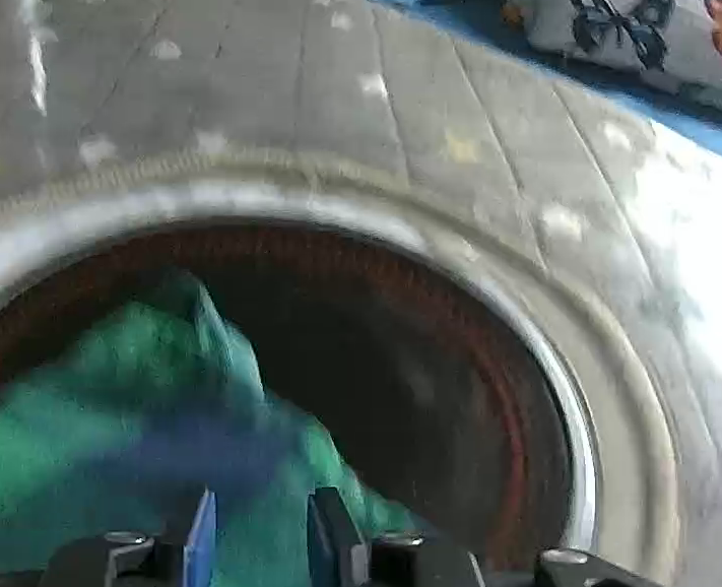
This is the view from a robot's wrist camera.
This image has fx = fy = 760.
Between point [486, 60] and point [521, 0], what's closest to the camera?
Point [486, 60].
distance camera point [209, 220]
328 mm.
State how much farther from the camera point [499, 35] is than point [365, 206].
1067 mm.
Range to point [129, 264]?
300 mm.
What's the range from the camera to point [129, 26]?
505 mm.
Not the pixel distance, the real one: how far is point [209, 220] from point [129, 264]?
45 mm.
